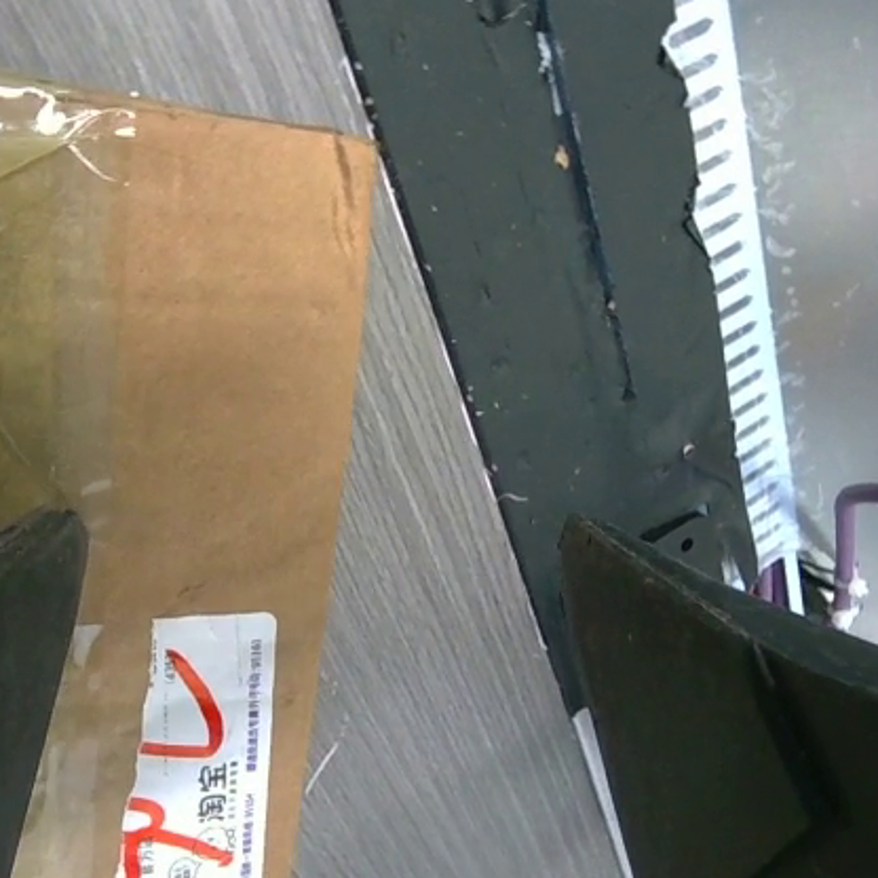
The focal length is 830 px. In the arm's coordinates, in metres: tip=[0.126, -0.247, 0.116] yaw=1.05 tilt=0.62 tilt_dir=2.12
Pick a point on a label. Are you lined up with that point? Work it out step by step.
Label: pixel (193, 847)
Where the gripper would land if lowered straight down: (296, 500)
Offset right in the image ≈ -0.025 m
Offset up in the image ≈ -0.080 m
Image right, in the arm's axes = (cos(yaw), sin(yaw)) = (cos(1.05), sin(1.05)) = (0.498, 0.867)
Image up, in the arm's axes = (-sin(yaw), cos(yaw)) = (-0.867, 0.498)
Move = offset right × image right + offset up × image up = -0.025 × (0.498, 0.867) + (-0.080) × (-0.867, 0.498) = (0.057, -0.062) m
Target = tip + move = (0.126, -0.247) + (0.057, -0.062) = (0.183, -0.309) m
Distance to move = √(0.057² + (-0.062)²) = 0.084 m
Lined up (within 0.02 m)? 0.084 ≥ 0.02, so no
